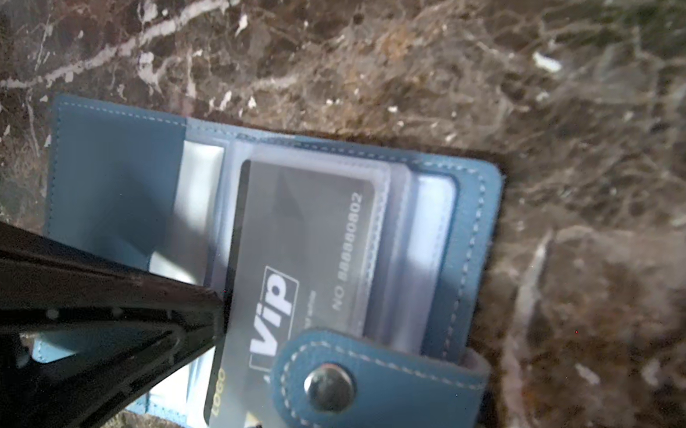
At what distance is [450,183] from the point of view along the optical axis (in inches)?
3.76

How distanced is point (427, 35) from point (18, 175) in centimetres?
24.1

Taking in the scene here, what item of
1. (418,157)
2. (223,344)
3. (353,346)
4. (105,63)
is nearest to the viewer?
(353,346)

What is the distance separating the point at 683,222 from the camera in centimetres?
8.2

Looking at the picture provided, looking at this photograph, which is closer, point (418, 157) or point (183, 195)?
point (418, 157)

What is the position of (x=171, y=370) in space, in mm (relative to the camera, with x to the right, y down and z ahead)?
(-53, 45, 113)

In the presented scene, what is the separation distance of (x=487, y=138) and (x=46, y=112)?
8.78 inches

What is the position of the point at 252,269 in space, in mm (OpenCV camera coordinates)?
(-28, 16, 116)

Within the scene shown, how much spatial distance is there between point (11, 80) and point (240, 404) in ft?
0.79

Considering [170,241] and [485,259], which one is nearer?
[485,259]

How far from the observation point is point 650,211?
84 mm

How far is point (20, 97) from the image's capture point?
21.3cm

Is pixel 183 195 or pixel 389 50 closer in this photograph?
pixel 389 50

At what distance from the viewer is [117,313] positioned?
0.10 metres

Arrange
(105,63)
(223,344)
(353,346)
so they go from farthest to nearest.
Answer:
(105,63), (223,344), (353,346)

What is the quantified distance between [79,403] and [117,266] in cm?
3.7

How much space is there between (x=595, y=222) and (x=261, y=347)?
0.287 feet

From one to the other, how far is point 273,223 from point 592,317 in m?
0.08

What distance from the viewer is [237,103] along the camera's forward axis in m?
0.13

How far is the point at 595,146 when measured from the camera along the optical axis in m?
0.09

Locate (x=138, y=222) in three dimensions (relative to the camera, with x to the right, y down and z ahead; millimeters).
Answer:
(-76, 3, 136)

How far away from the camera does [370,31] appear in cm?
11.2

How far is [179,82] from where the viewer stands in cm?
14.8
